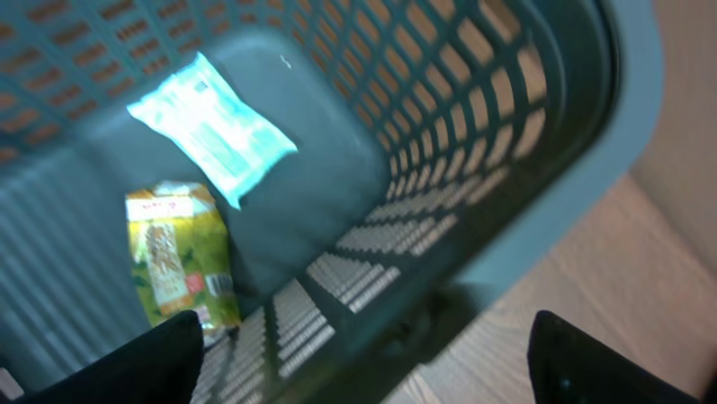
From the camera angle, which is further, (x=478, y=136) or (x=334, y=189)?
(x=334, y=189)

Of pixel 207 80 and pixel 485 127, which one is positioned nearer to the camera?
pixel 485 127

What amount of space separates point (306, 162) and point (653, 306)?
46.2 cm

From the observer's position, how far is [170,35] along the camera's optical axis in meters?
0.312

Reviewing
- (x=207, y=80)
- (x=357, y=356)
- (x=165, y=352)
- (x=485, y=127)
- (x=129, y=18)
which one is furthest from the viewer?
(x=207, y=80)

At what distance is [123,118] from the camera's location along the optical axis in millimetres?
335

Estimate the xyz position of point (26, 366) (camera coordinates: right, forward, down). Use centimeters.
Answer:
(-26.8, 29.0, 13.1)

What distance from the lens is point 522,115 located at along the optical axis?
19.2 cm

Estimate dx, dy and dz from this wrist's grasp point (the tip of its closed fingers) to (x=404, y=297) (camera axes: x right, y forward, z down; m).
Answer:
(0.016, 0.031, -0.001)

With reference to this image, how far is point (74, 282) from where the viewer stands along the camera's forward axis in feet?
1.018

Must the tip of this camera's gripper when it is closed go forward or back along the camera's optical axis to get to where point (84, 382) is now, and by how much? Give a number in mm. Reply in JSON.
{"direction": "back", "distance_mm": 34}

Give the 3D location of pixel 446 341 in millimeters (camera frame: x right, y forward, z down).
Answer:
(27, 114, 43)

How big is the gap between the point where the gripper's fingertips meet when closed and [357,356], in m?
0.030

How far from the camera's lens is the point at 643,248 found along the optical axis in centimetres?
46.2

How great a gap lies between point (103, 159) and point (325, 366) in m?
0.317

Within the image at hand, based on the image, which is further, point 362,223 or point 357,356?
point 362,223

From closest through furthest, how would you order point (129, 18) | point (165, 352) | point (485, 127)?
point (165, 352), point (485, 127), point (129, 18)

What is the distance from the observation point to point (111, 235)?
0.322 m

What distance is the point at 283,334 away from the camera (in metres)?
0.193

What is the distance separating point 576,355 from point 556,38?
15.1 centimetres

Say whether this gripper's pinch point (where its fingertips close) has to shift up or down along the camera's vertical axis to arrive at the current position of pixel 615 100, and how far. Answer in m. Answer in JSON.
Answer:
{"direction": "up", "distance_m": 0.074}

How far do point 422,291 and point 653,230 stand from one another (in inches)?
19.71

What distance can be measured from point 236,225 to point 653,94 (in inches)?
12.40

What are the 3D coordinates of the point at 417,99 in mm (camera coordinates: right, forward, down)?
(44, 281, -81)

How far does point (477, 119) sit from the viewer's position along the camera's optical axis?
0.230 meters

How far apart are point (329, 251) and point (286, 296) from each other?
60 millimetres

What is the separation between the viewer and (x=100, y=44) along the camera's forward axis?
0.897ft
